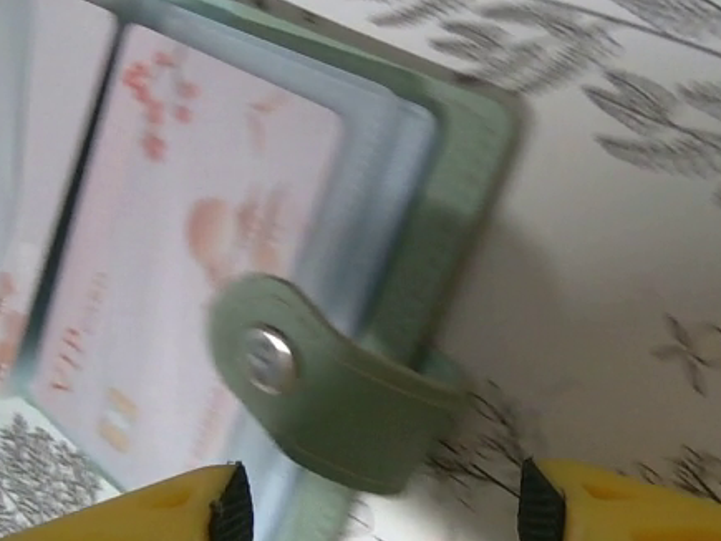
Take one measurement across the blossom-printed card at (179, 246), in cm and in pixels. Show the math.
Physical span: about 8.8 cm
Endpoints: (105, 470), (239, 70)
Apparent span = sqrt((239 - 105)^2 + (470 - 70)^2) = 422 px
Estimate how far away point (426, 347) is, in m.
0.11
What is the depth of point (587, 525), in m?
0.07
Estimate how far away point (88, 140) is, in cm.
13.1
